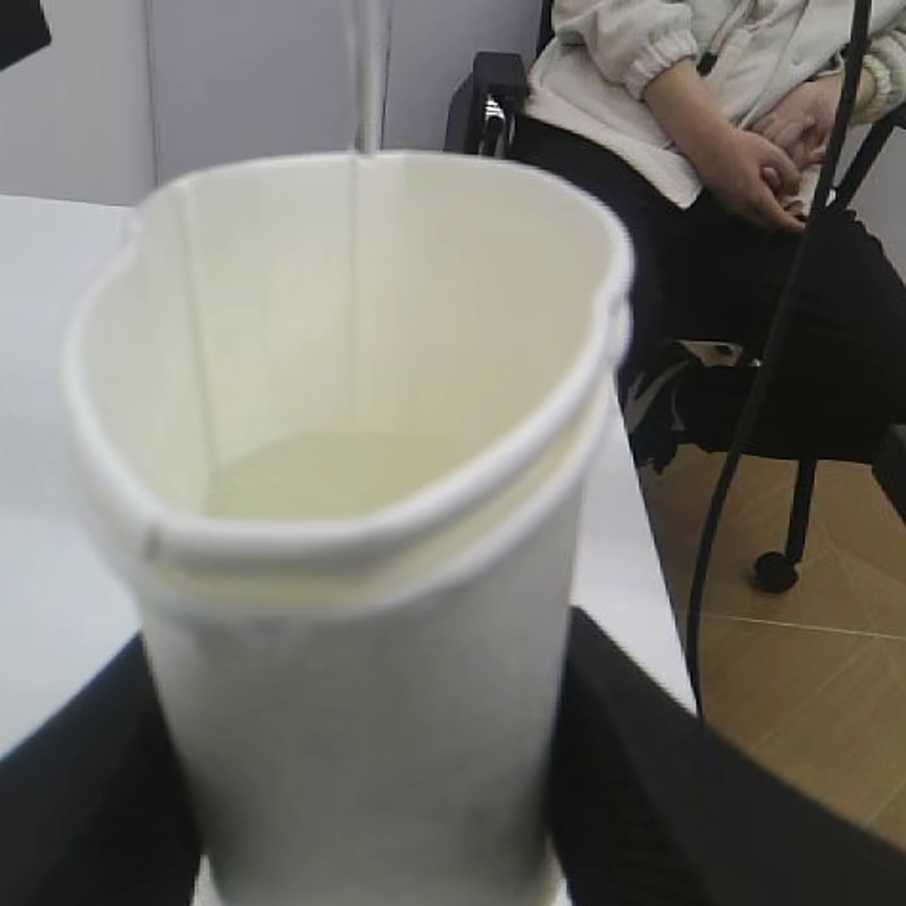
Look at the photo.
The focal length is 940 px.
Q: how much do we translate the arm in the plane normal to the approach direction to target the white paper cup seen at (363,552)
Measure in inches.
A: 0.1 to the left, then 1.5 up
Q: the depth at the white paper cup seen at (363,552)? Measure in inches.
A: 2.8
